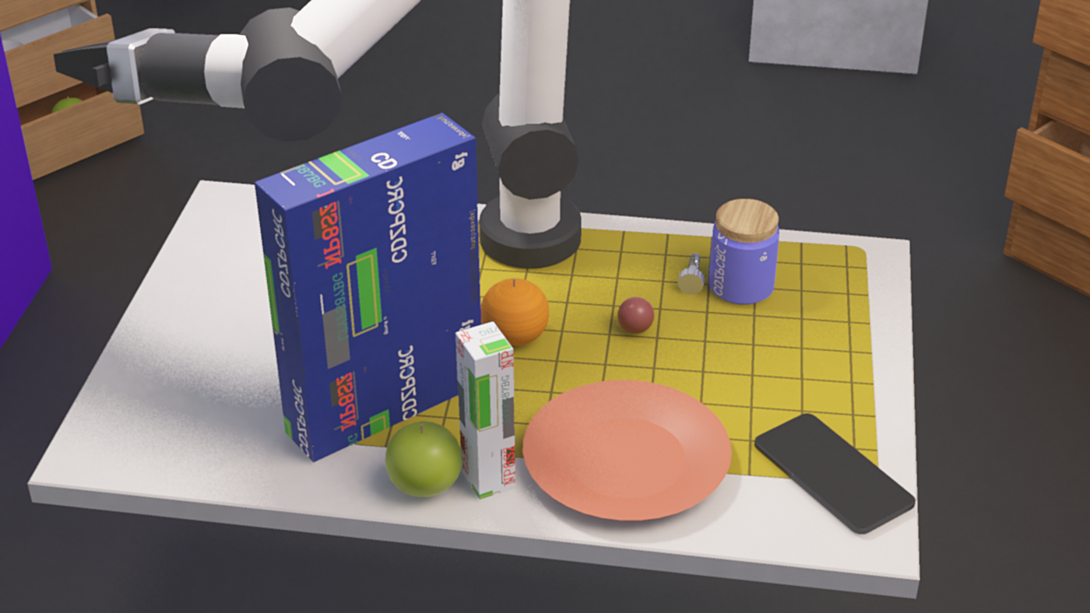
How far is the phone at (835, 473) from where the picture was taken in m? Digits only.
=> 1.65
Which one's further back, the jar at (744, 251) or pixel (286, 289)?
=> jar at (744, 251)
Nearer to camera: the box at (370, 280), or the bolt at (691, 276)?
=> box
